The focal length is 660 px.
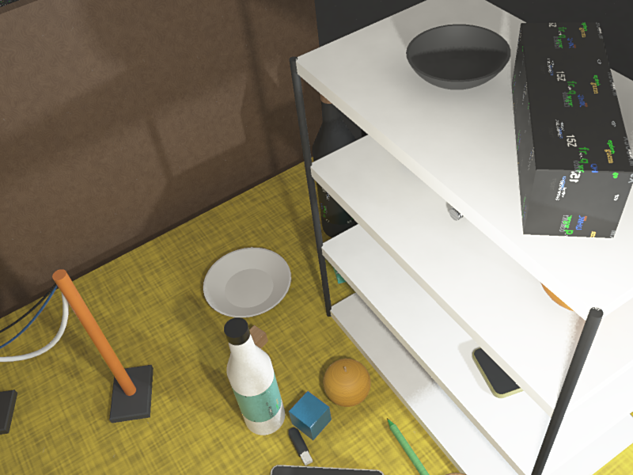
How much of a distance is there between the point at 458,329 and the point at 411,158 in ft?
1.043

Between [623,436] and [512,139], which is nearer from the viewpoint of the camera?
[512,139]

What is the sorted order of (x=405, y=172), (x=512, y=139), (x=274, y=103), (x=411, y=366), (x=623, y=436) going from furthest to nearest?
(x=274, y=103) > (x=411, y=366) > (x=623, y=436) > (x=405, y=172) > (x=512, y=139)

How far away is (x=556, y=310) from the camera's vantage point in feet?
2.180

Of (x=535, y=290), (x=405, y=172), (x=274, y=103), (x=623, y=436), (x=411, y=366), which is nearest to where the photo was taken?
(x=535, y=290)

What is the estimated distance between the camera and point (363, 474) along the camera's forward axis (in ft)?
2.948

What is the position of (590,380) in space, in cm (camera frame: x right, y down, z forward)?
(25.3, 13.2, 61.1)

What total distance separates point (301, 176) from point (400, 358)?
46.6 centimetres

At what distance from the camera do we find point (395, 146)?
0.622 m

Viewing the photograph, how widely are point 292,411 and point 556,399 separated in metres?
0.430

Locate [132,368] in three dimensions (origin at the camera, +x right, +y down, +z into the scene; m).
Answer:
(-0.288, 0.205, 1.039)

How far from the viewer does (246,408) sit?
2.972 feet

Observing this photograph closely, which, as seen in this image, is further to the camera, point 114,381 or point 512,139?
point 114,381

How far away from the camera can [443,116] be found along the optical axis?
63.9cm

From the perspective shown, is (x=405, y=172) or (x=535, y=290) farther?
(x=405, y=172)

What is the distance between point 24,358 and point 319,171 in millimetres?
483

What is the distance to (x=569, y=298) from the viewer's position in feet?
1.630

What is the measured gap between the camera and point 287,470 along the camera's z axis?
912mm

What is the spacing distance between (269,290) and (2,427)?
1.495 ft

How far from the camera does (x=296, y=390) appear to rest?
1.002m

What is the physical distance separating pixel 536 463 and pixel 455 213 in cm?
27.3

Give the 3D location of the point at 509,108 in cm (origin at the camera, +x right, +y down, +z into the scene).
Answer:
(18.5, -12.4, 63.8)

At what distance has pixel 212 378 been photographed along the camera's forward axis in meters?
1.031
